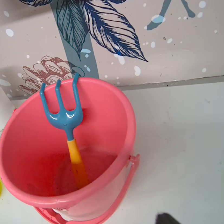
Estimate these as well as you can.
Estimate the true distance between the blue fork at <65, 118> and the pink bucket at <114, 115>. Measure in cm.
8.7 cm
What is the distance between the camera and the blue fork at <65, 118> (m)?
0.323 m
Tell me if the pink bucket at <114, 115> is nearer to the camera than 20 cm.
no
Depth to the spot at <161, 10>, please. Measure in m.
0.478 m
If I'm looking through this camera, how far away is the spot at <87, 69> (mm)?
581 mm
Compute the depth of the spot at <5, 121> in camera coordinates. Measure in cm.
47.9 cm
